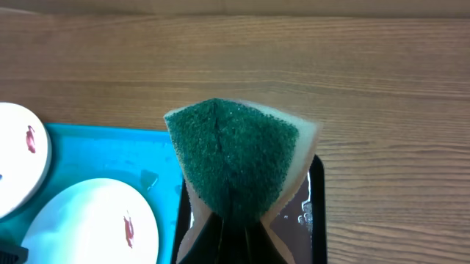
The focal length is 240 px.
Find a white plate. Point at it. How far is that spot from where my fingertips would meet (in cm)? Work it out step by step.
Where the fingertips would meet: at (232, 218), depth ≈ 9.5 cm
White plate: at (25, 141), depth ≈ 38.4 cm
Forward = object depth - fingertip depth = 38.4 - 9.5 = 28.9 cm
Right of the fingertips ≈ -33.8 cm
Down from the fingertips ≈ -1.7 cm
Straight-line distance = √(forward² + right² + down²) = √(28.9² + (-33.8)² + (-1.7)²) = 44.5 cm
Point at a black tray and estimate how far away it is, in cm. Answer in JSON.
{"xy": [296, 233], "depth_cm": 32.1}
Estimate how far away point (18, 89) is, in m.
0.440
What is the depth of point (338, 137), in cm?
36.9
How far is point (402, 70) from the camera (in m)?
0.404
